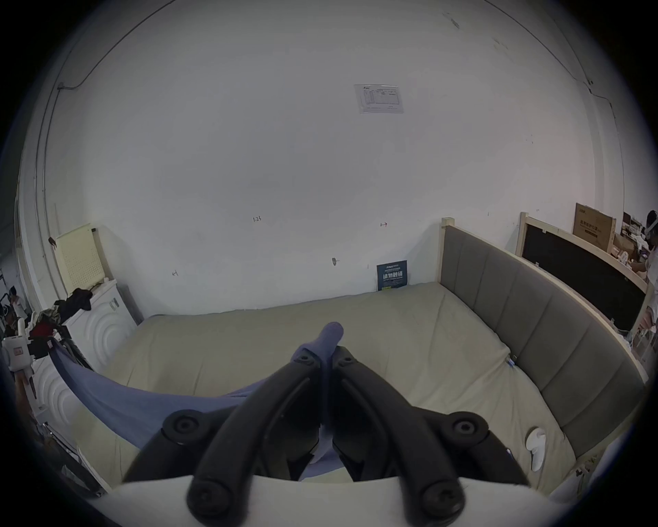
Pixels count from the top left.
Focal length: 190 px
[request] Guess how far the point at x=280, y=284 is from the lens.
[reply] 101.9 centimeters
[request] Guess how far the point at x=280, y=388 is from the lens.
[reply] 6.6 centimeters
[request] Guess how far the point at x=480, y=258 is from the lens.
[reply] 61.5 centimeters
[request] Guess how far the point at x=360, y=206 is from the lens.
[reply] 89.2 centimeters
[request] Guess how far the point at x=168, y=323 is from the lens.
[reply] 91.6 centimeters
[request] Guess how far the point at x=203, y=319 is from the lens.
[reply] 94.6 centimeters
